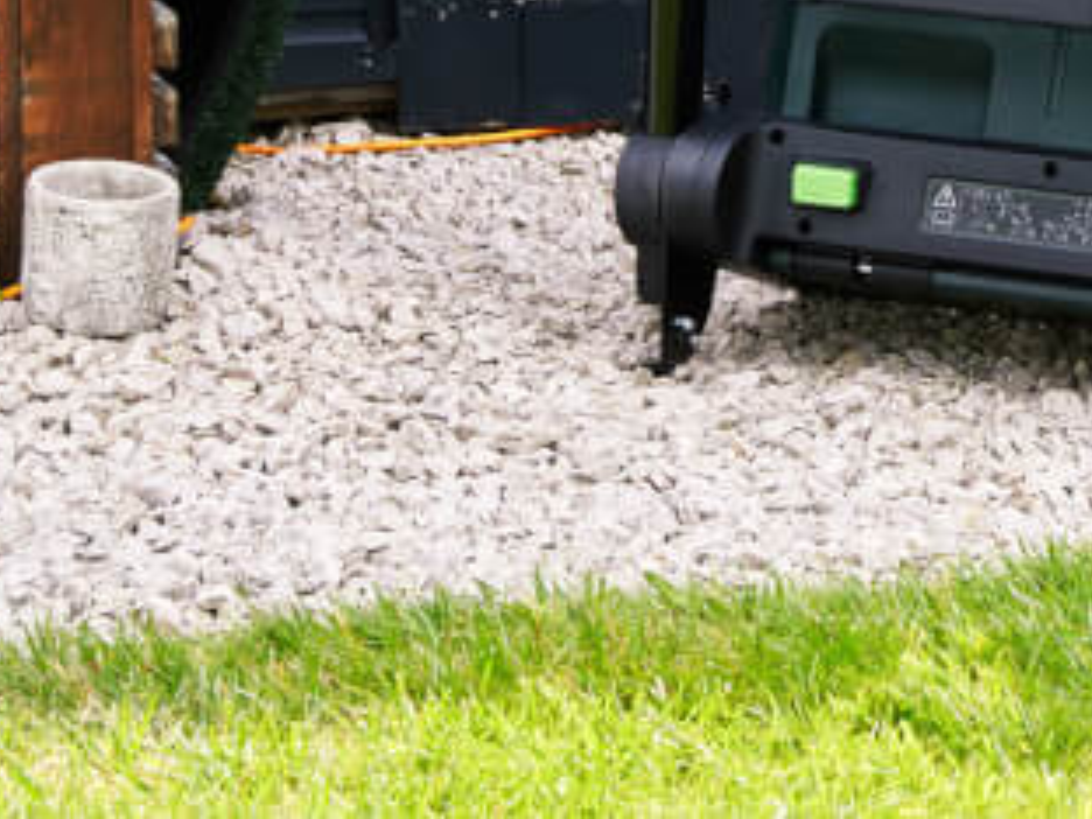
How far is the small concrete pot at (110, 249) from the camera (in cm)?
687.0
